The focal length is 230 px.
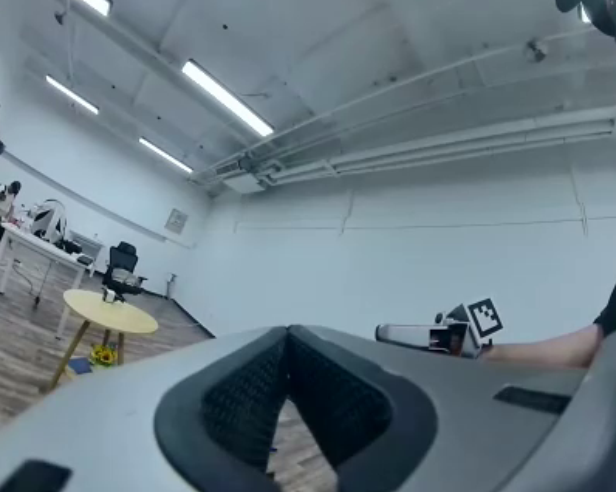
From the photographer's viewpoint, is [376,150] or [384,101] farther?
[384,101]

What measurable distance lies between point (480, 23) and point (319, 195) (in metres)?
3.084

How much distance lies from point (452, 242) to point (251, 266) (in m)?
3.109

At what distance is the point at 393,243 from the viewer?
261.0cm

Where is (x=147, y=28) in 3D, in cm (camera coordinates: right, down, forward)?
(-221.4, -293.2, 193.5)

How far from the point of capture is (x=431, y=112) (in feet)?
8.814

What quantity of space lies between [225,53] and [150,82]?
166.4 cm

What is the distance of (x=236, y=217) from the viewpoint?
5082 mm

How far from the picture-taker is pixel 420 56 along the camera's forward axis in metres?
2.027

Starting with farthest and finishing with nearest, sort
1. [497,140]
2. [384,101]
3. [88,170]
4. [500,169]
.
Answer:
1. [88,170]
2. [384,101]
3. [500,169]
4. [497,140]

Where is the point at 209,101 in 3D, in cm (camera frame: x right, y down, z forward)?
(-157.7, -229.3, 309.6)

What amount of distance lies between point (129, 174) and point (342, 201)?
16.836 feet

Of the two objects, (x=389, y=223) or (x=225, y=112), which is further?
(x=225, y=112)

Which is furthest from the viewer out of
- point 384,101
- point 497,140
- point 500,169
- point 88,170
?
point 88,170

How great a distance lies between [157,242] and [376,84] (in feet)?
19.510

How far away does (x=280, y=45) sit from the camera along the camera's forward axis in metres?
2.196

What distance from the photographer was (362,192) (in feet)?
10.249

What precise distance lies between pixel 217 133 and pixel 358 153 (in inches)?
119.77

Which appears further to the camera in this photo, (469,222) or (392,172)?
(392,172)

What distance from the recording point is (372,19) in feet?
5.682

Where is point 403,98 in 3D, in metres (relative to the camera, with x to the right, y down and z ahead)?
(1.290, -1.886, 2.582)

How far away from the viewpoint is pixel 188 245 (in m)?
5.994

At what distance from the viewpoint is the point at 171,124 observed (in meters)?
3.945
